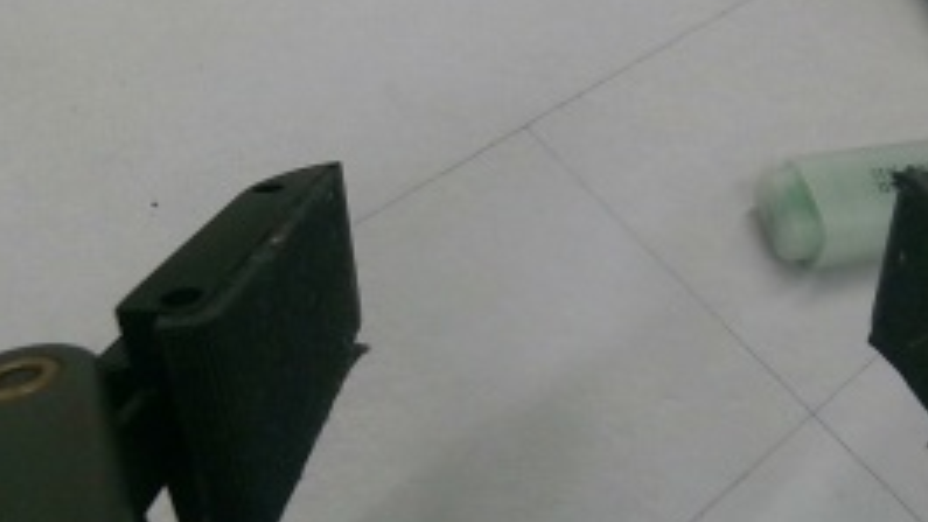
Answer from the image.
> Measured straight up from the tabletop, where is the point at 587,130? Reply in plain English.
It's 0.0 inches up.
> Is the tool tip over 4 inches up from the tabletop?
No
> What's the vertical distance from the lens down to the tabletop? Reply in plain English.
The camera is at 5.5 inches.
